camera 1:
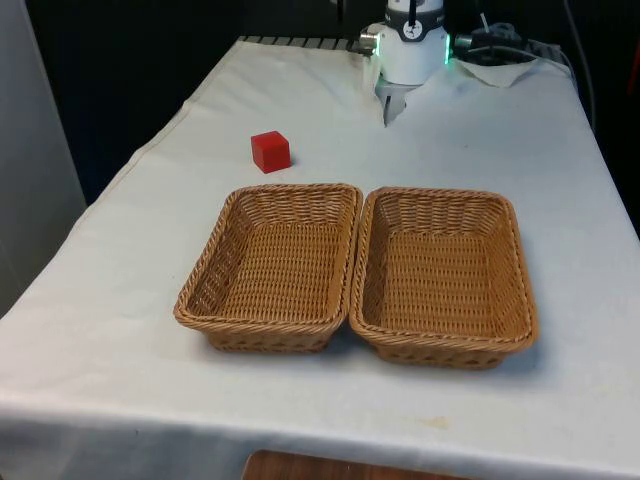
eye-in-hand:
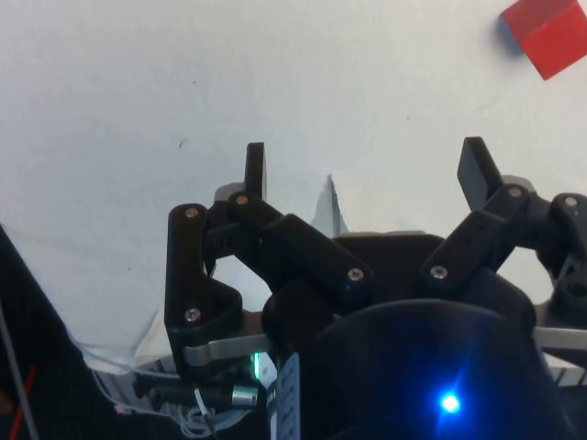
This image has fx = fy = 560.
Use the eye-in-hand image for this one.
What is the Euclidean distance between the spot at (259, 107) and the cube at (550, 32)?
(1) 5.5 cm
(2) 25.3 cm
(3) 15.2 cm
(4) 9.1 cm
(2) 25.3 cm
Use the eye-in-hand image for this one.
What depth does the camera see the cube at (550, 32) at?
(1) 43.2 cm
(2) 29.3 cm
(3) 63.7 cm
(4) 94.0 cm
(1) 43.2 cm
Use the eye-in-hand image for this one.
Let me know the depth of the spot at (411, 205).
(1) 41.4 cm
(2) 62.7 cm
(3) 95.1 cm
(2) 62.7 cm
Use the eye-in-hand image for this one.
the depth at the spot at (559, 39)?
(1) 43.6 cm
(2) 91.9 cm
(1) 43.6 cm
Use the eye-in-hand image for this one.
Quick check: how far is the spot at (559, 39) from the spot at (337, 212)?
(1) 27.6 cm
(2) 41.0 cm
(1) 27.6 cm
